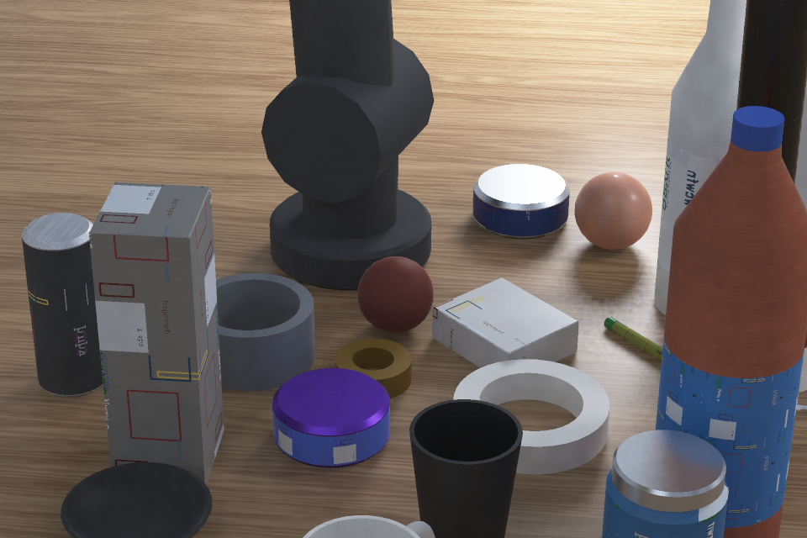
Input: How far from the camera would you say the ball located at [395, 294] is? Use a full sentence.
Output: Seen from the camera, the ball located at [395, 294] lies at a depth of 141 centimetres.
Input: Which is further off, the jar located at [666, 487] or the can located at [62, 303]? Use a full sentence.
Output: Looking at the jar located at [666, 487] and the can located at [62, 303], the one further back is the can.
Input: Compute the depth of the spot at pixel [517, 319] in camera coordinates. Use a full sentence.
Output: From where the picture was taken, the spot at pixel [517, 319] is about 141 centimetres away.
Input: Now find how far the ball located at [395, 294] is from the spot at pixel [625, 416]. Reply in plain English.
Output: Straight-line distance, the spot at pixel [625, 416] to the ball located at [395, 294]: 20 centimetres.
